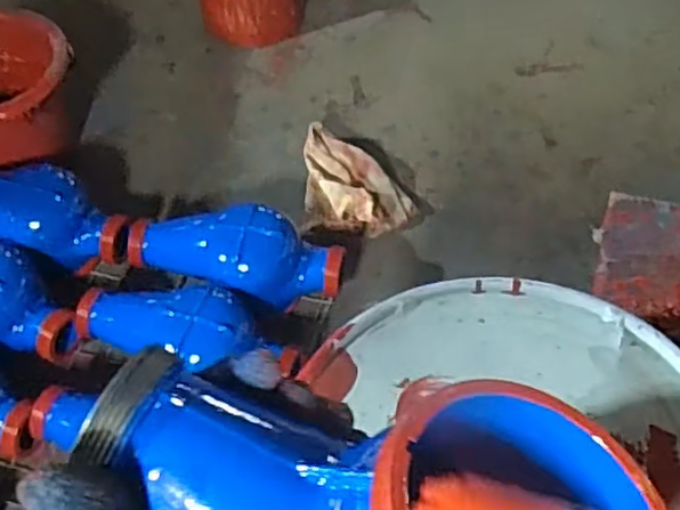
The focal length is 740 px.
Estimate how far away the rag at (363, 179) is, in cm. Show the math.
Endpoints: (304, 209), (420, 210)
True span: about 14.7 cm
Span in pixels = sqrt((420 - 304)^2 + (210 - 209)^2) = 116 px
Distance from the camera = focal length * true span / span in pixels = 740 * 14.7 / 116 = 93.8 cm
